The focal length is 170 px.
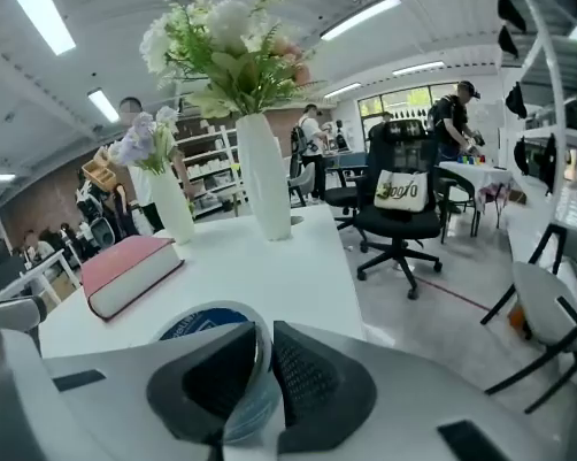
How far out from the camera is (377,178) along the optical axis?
1.349m

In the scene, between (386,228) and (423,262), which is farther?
(423,262)

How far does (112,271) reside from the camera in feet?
0.634

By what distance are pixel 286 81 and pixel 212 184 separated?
4.145 meters

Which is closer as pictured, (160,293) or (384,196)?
(160,293)

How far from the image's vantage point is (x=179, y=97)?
102.92 inches

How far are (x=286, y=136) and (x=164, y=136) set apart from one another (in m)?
4.923

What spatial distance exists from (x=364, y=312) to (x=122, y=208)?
3958mm

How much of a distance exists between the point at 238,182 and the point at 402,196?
146.01 inches

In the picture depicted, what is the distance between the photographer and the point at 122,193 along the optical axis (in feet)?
7.944

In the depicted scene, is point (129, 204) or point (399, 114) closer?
point (129, 204)

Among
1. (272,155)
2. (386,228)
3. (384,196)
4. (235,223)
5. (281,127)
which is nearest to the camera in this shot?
(272,155)

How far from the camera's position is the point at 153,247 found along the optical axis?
0.252 meters

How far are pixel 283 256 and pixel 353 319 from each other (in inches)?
5.52

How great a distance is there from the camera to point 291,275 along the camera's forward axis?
21.6cm

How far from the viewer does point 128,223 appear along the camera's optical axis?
2536 millimetres

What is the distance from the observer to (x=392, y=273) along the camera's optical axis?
124.0 centimetres

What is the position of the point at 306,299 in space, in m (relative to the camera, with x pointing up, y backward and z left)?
(-0.072, -0.175, -0.020)

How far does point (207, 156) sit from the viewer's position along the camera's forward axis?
3672 mm

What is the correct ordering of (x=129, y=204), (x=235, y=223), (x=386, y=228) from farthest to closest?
(x=129, y=204), (x=386, y=228), (x=235, y=223)

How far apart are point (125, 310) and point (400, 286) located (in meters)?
1.411

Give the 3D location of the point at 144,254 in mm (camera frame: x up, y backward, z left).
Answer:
(-39, -230, 240)

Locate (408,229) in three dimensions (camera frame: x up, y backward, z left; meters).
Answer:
(0.011, -0.903, -0.679)
